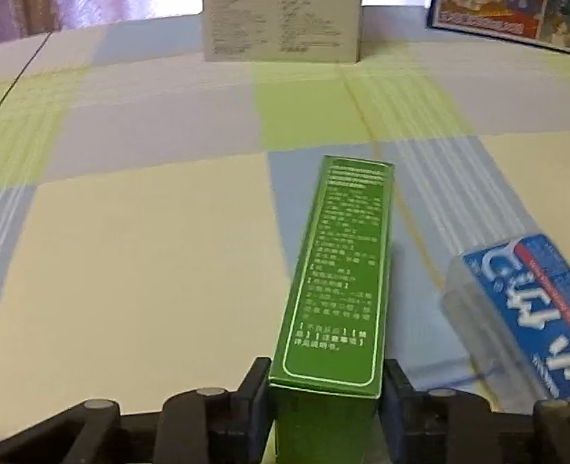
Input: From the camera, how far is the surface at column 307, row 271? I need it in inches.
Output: 6.4 inches.
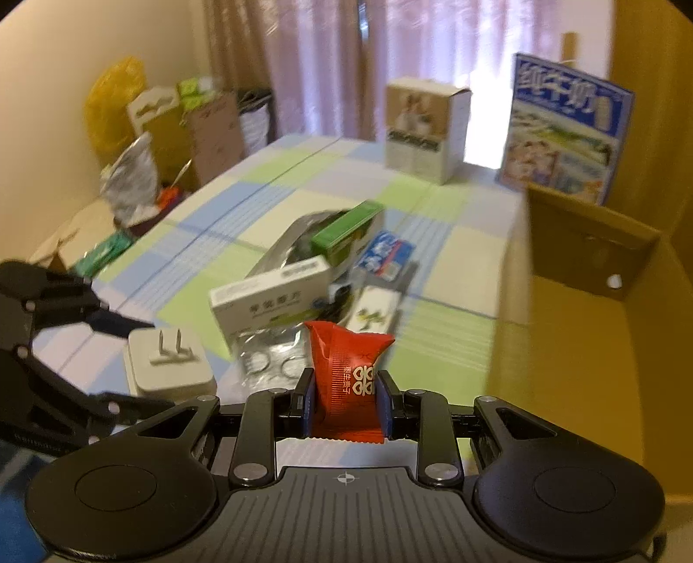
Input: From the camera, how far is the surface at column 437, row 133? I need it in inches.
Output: 20.7 inches.
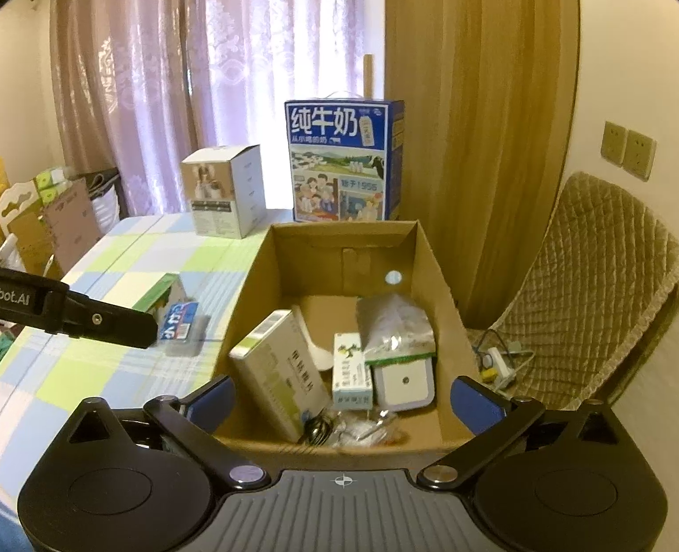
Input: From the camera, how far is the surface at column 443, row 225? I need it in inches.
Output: 33.5 inches.
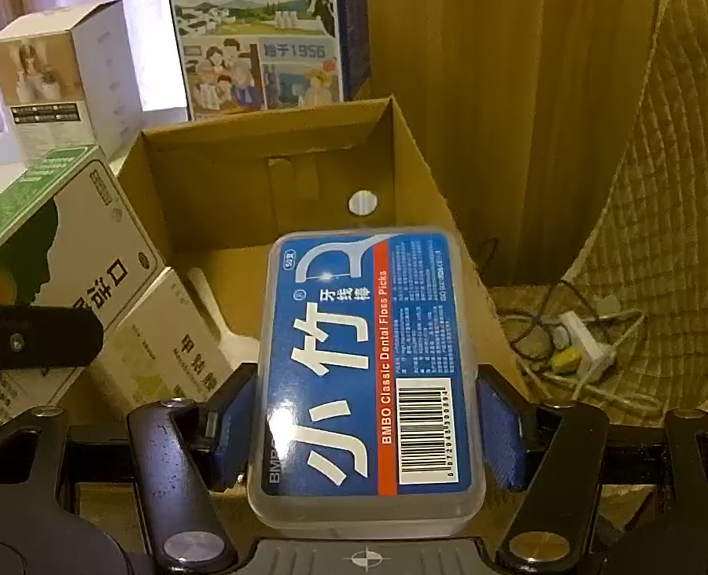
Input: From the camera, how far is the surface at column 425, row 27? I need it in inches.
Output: 30.0 inches.
